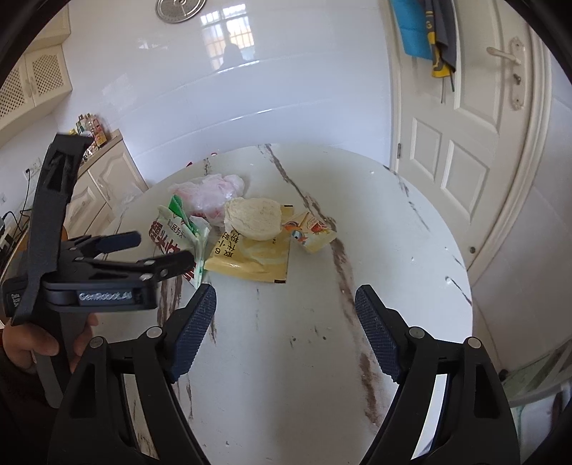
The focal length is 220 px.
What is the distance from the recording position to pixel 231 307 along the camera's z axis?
7.19 inches

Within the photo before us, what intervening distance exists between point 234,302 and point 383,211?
0.183 meters

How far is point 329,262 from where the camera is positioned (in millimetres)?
198

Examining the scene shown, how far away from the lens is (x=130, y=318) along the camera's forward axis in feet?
0.613

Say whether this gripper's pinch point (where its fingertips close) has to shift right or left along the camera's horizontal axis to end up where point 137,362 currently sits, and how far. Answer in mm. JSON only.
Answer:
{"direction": "left", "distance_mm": 52}

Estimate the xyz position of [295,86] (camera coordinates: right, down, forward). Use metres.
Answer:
(0.062, -0.809, 1.048)

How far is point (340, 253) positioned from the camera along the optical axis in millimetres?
203

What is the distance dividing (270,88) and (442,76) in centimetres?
88.3

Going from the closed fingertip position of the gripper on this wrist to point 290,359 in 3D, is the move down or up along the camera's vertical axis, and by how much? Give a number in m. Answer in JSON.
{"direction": "down", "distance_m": 0.057}

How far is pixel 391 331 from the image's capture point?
7.5 centimetres

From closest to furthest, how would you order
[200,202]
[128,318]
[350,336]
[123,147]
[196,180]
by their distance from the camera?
1. [350,336]
2. [128,318]
3. [200,202]
4. [196,180]
5. [123,147]

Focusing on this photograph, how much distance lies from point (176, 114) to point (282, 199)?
3.916 feet

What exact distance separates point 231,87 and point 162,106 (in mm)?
434

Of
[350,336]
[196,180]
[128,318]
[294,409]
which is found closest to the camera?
[294,409]

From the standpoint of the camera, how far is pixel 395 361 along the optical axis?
0.064 m

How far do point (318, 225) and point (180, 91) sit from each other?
4.151ft

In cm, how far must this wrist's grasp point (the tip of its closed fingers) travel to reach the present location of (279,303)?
5.4

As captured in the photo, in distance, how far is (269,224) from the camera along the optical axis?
0.206 meters

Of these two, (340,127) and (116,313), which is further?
(340,127)

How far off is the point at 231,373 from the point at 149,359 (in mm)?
104

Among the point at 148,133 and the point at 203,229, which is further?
the point at 148,133

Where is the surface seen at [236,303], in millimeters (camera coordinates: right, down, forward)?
(-42, 64, 184)

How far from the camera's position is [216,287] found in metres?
0.200

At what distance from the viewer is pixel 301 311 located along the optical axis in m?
0.169

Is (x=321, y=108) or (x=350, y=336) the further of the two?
(x=321, y=108)

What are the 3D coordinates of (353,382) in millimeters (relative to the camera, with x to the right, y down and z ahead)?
(47, 104, 119)

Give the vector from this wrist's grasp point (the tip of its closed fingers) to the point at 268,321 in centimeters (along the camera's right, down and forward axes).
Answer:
(-1.4, 3.7, 3.8)
